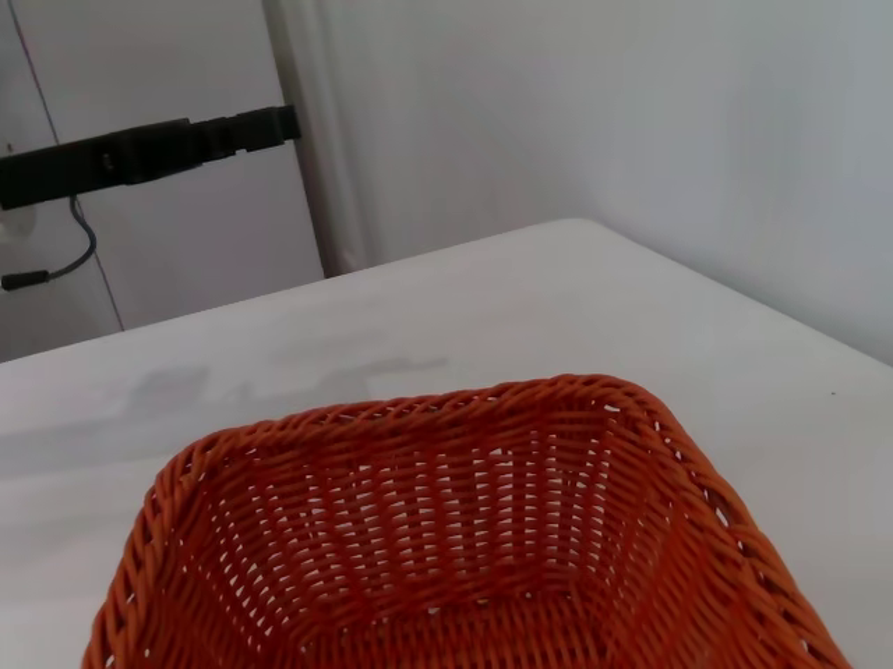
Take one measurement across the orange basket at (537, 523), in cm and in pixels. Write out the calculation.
Real size ≈ 21.5 cm
Edges: (135, 524), (752, 521)
Size in the image = √((752 − 135)² + (524 − 521)²) = 617 px
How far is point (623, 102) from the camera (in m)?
0.75
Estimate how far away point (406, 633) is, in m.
0.38
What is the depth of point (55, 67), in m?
1.40
